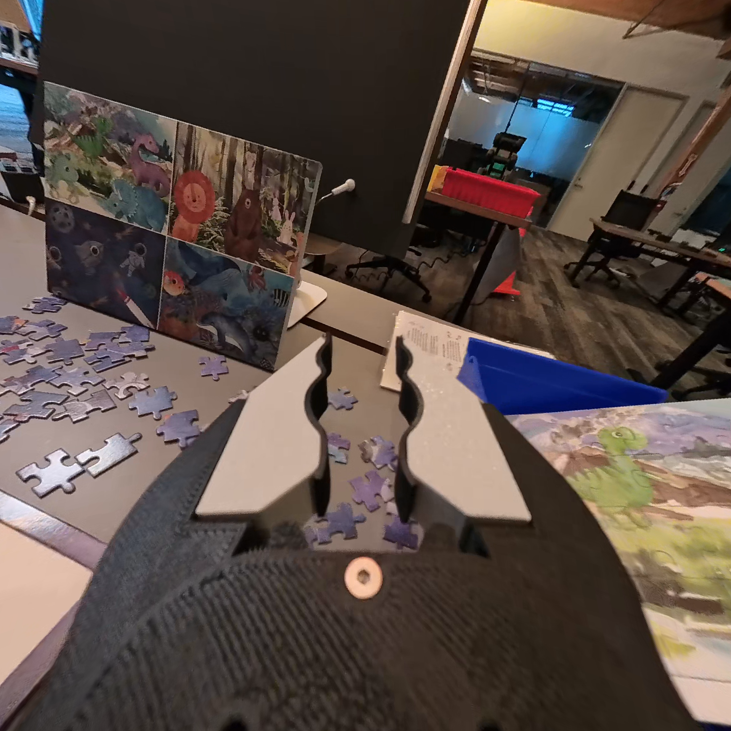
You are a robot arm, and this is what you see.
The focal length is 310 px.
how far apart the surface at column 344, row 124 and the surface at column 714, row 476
The distance of the surface at column 344, row 124 from the surface at column 714, row 476 is about 17.3 inches.
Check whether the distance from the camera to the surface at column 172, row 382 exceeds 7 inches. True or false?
true
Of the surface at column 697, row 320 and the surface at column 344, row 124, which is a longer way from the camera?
When the surface at column 697, row 320 and the surface at column 344, row 124 are compared by camera distance, the farther is the surface at column 697, row 320.
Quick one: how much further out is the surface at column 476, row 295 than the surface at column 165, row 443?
Subtracting the depth of the surface at column 165, row 443 from that of the surface at column 476, row 295 gives 77.1 inches.
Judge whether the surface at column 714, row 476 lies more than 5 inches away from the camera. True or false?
true
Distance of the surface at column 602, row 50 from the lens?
The camera depth at the surface at column 602, row 50 is 173.8 inches.
